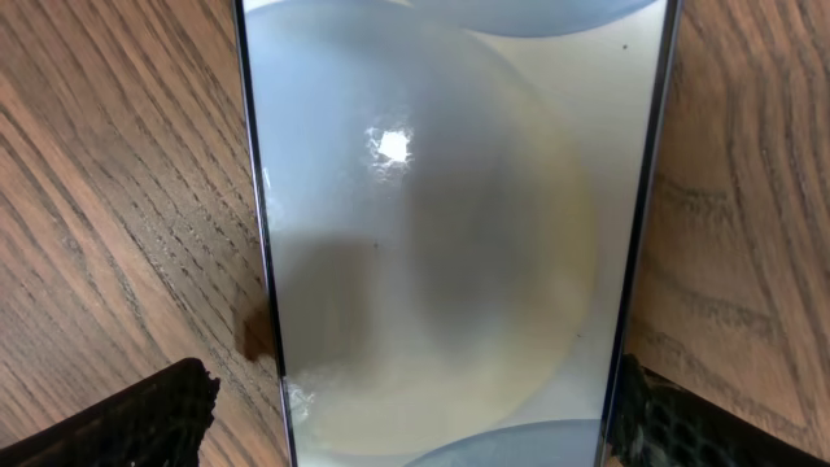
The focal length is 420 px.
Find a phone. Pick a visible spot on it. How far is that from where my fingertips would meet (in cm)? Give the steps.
Where the fingertips would meet: pixel (412, 383), depth ≈ 9.5 cm
Phone: pixel (454, 116), depth ≈ 7.3 cm
Ahead = object depth − fingertip depth = 7.3 − 9.5 = -2.2 cm
Right of the fingertips ≈ 0.8 cm
Down from the fingertips ≈ -5.4 cm
Total distance = √(ahead² + right² + down²) = √((-2.2)² + 0.8² + (-5.4)²) = 5.9 cm
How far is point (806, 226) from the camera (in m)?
0.086
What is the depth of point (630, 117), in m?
0.072
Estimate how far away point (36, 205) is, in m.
0.100
